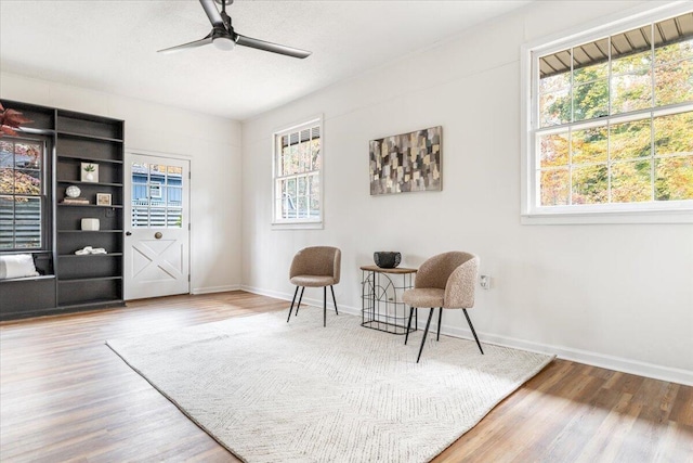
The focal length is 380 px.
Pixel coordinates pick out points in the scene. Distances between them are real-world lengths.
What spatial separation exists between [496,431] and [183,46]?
3.49 meters

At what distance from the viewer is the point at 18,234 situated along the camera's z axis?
15.1 feet

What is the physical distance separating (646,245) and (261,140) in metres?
5.22

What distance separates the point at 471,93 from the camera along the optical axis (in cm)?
349

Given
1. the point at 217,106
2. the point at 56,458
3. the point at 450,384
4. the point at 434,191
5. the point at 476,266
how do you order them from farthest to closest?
1. the point at 217,106
2. the point at 434,191
3. the point at 476,266
4. the point at 450,384
5. the point at 56,458

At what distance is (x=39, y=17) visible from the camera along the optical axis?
131 inches

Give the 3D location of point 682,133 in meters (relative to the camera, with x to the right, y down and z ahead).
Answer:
(2.29, -0.66, 2.58)

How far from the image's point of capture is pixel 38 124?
4.65 meters

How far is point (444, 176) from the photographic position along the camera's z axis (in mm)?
3686

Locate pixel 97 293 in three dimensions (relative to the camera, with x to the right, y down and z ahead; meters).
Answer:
(-3.38, 0.84, 5.15)

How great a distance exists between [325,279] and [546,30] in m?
2.94

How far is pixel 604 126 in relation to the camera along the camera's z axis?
2.89m

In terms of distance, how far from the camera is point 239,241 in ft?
21.8

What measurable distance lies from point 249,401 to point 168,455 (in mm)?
554

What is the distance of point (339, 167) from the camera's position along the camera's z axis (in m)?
4.79

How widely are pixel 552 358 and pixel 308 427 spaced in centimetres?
204

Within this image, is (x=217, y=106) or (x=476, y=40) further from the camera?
(x=217, y=106)

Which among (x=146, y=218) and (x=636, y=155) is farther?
(x=146, y=218)

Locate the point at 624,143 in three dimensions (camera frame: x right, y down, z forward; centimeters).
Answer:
(205, -65, 280)

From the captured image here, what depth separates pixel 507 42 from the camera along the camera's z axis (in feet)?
10.7

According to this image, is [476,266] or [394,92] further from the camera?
[394,92]

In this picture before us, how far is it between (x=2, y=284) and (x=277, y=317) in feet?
10.2

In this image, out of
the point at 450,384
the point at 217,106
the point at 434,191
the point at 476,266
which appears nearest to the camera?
the point at 450,384
